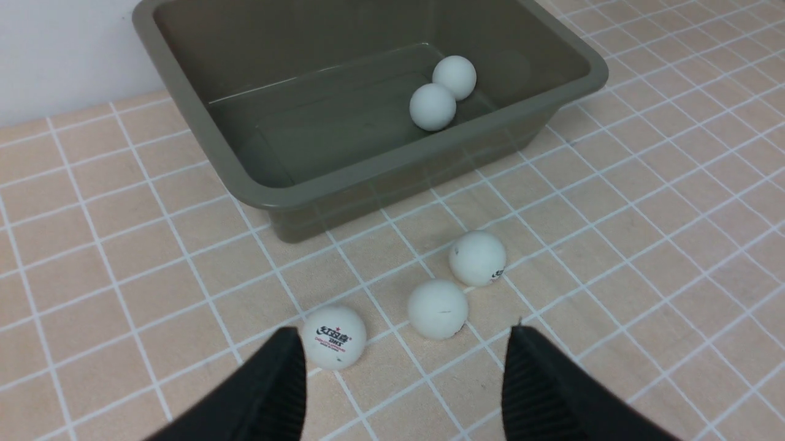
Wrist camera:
The depth of the ball @ [437, 299] is 13 inches.
